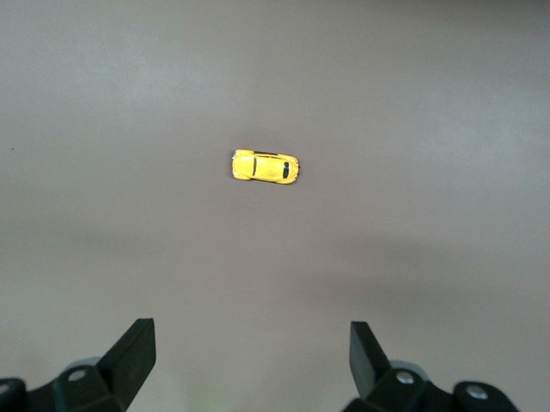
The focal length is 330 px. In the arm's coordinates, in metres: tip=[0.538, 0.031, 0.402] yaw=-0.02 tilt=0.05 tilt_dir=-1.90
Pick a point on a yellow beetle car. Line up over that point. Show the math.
Yellow beetle car: pixel (276, 167)
Spot straight below the gripper: (271, 204)
Offset right in the picture ≈ 0.009 m
Offset up in the picture ≈ 0.063 m
Picture right, in the arm's axes = (cos(yaw), sin(yaw)) = (cos(-0.02), sin(-0.02)) = (1.000, -0.020)
Picture up, in the arm's axes = (-sin(yaw), cos(yaw)) = (0.020, 1.000)
Move = offset right × picture right + offset up × picture up = 0.009 × (1.000, -0.020) + 0.063 × (0.020, 1.000) = (0.010, 0.063) m
Goal = tip + move = (0.538, 0.031) + (0.010, 0.063) = (0.548, 0.094) m
Distance to move = √(0.010² + 0.063²) = 0.064 m
Lined up before moving (within 0.02 m)? 0.064 ≥ 0.02, so no
